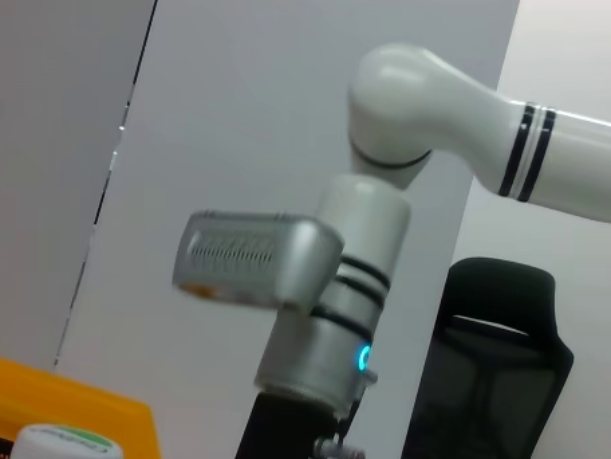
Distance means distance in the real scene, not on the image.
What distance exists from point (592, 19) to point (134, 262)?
2.195m

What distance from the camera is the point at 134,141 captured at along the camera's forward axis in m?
0.929

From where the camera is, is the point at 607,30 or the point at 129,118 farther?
the point at 607,30

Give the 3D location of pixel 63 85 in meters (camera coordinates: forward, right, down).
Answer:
(0.811, -0.241, -0.144)

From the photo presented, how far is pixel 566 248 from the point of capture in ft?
8.503

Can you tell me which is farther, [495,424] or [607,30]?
[607,30]

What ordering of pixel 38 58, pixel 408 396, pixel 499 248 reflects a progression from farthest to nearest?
pixel 499 248 → pixel 408 396 → pixel 38 58

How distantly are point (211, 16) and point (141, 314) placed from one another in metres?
0.347

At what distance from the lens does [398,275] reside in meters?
0.887

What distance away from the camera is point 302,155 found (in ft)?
2.977

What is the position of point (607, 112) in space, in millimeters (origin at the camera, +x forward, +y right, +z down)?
(2628, 938, -364)

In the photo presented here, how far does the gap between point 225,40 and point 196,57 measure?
0.038 m

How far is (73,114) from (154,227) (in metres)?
0.158

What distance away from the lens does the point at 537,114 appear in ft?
1.646

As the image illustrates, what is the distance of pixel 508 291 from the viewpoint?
2379 millimetres

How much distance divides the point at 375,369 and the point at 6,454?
48.3 centimetres

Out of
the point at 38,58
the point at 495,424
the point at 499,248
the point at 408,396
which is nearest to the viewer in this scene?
the point at 38,58

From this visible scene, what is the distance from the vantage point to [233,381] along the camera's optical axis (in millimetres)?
896

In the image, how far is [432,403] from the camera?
2360mm

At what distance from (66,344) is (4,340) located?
109 mm

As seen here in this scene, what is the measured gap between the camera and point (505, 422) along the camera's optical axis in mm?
2297

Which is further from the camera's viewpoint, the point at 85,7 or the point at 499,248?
the point at 499,248

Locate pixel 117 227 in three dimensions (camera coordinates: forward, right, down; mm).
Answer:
(924, -215, -2)
